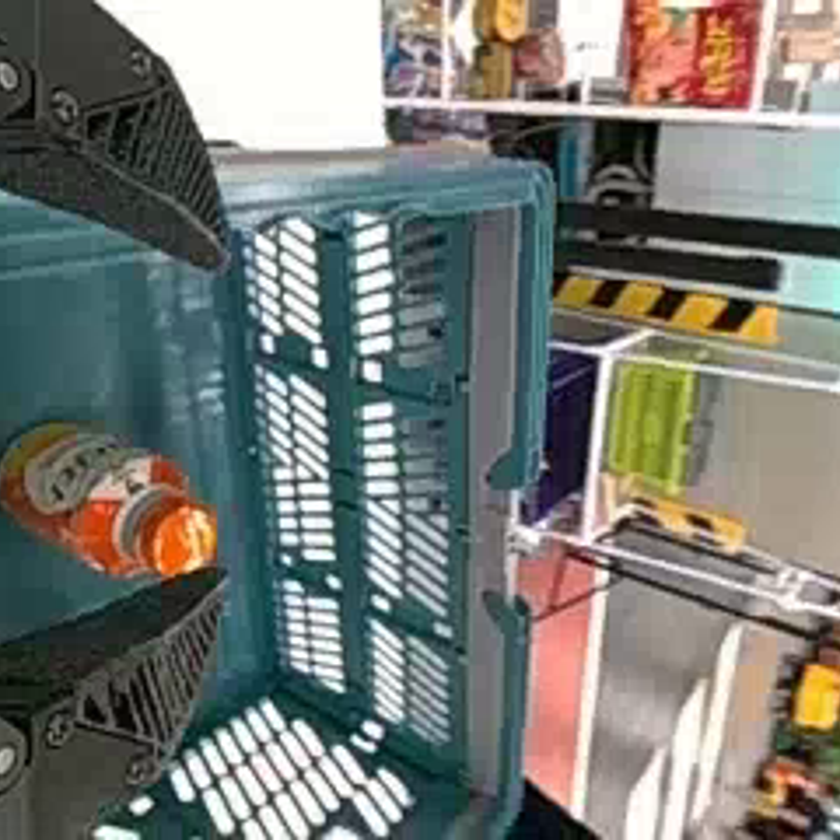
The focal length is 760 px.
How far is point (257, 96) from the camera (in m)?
0.514
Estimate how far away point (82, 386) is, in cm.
45.1
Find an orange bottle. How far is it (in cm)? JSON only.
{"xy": [92, 491], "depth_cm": 37.8}
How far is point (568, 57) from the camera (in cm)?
139.1
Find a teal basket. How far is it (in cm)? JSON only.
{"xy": [327, 376], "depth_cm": 49.1}
